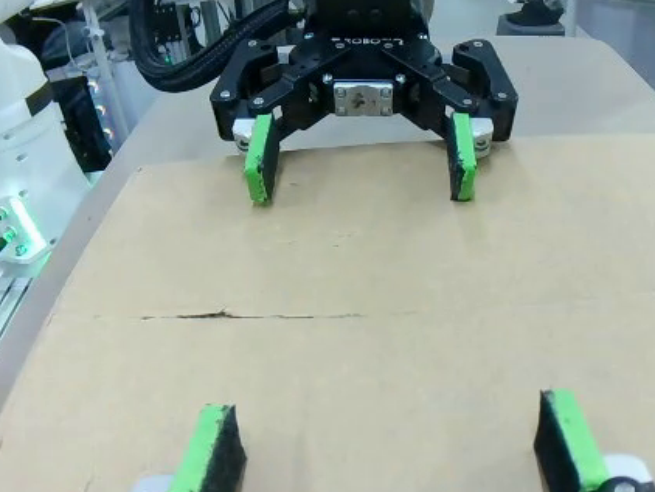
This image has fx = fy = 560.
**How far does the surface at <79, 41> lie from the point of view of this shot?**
about 229.2 cm

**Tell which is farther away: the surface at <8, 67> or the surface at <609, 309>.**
the surface at <8, 67>

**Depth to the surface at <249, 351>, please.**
about 18.2 cm

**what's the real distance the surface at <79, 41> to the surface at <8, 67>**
about 207.1 cm

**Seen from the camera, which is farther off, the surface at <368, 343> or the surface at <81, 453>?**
the surface at <368, 343>

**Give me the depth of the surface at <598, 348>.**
about 16.1 cm

